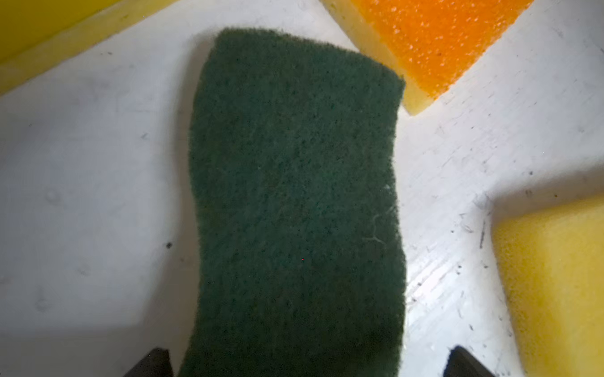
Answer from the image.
Question: How far does the point at <493, 339> lie from the point of view of this shot? Don't use digits.
Answer: Five inches.

Question: Checking: how far is the point at <473, 107> from my camera right now? Don't use digits.
Answer: Five inches.

Question: At what distance from the camera does the point at <57, 206> appear? Don't use digits.
Answer: Four inches.

Question: The point at <295, 346> — depth? Don't use digits.
Answer: Four inches.

Question: How long would a straight line from the point at <493, 339> to the point at <369, 249> be? Don't use digits.
Answer: Three inches.

Question: Find the depth of the point at <10, 373>. Don't use digits.
Answer: Four inches.

